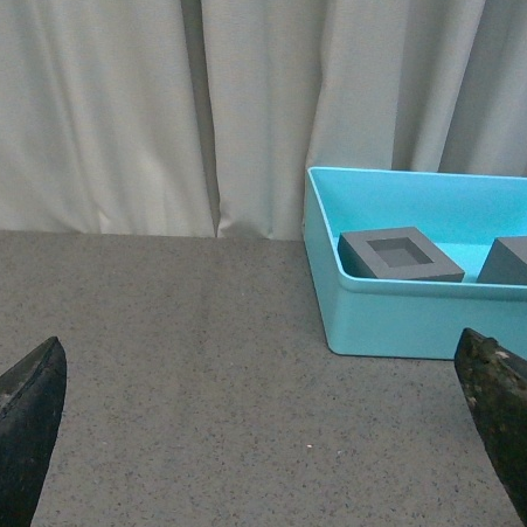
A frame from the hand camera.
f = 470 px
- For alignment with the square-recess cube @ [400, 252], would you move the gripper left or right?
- Right
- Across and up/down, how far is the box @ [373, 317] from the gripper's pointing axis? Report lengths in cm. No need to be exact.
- Right by 14 cm, then down by 19 cm
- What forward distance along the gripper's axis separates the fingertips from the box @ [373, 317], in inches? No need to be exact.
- 11 in
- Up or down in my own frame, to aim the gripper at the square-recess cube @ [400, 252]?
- Down
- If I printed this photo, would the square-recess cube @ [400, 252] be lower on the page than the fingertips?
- No
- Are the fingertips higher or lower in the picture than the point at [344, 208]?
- Lower
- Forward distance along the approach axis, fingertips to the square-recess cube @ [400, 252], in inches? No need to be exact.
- 14 in
